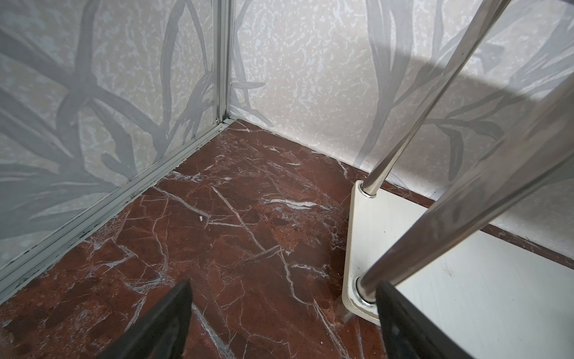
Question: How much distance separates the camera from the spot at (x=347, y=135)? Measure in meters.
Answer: ~0.502 m

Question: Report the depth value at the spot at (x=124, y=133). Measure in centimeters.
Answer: ~33.6 cm

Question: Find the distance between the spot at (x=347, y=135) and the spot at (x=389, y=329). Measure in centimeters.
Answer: ~46.2 cm

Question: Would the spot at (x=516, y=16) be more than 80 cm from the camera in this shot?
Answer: no

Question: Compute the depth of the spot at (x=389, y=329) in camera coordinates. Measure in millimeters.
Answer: ~83 mm

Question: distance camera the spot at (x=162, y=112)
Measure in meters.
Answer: ~0.393 m

